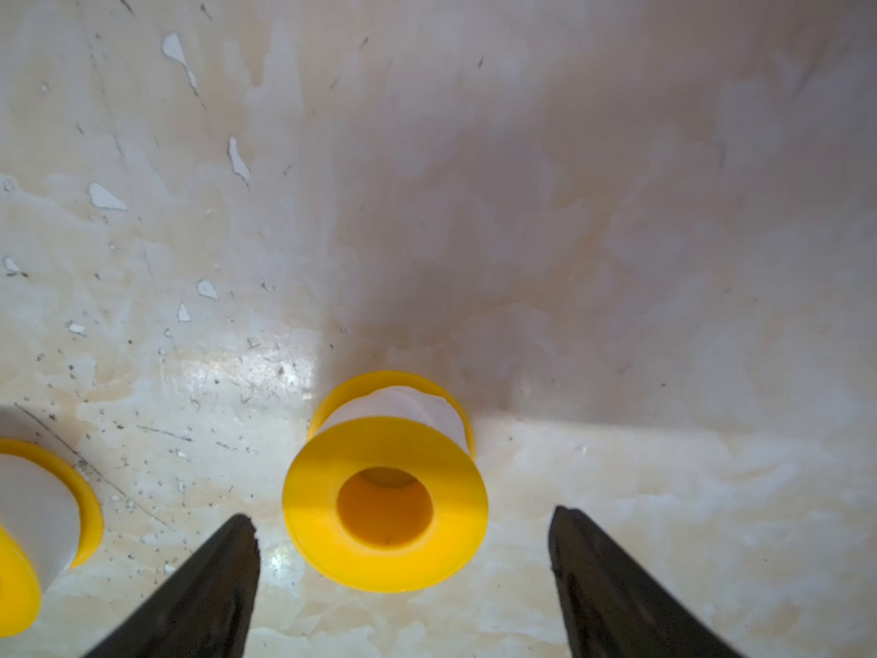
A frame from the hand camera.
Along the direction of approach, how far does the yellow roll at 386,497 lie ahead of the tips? 21 mm
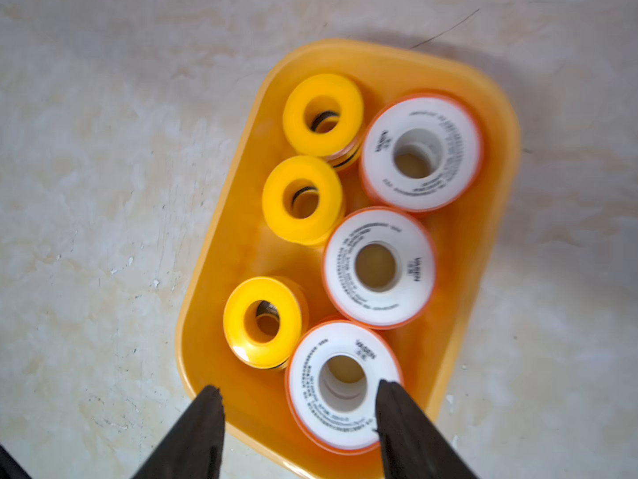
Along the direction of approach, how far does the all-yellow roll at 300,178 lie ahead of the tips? 146 mm
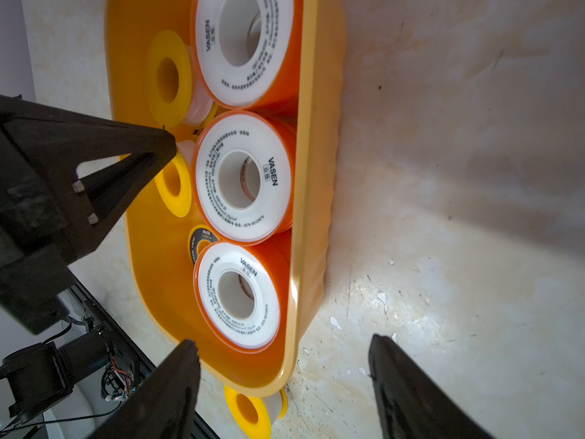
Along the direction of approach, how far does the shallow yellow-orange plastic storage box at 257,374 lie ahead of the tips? 33 mm
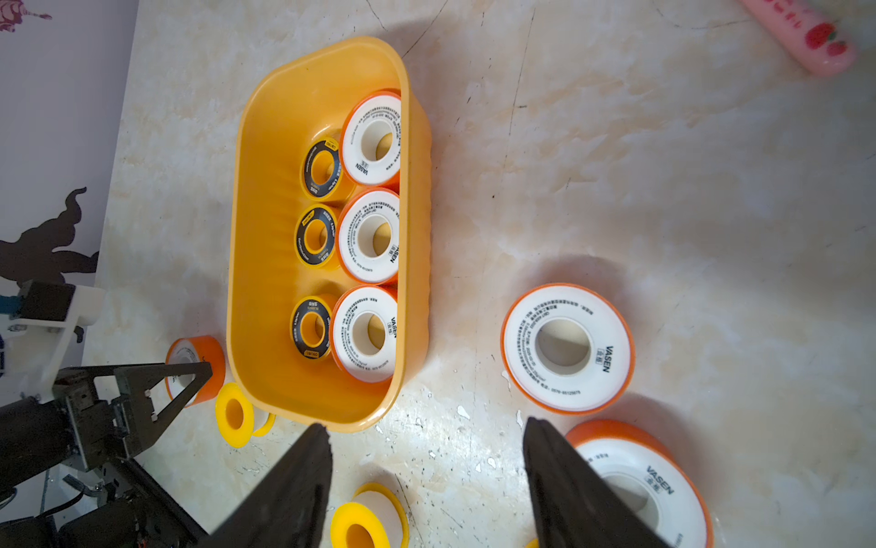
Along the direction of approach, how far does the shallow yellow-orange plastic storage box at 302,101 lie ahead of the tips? 236 mm
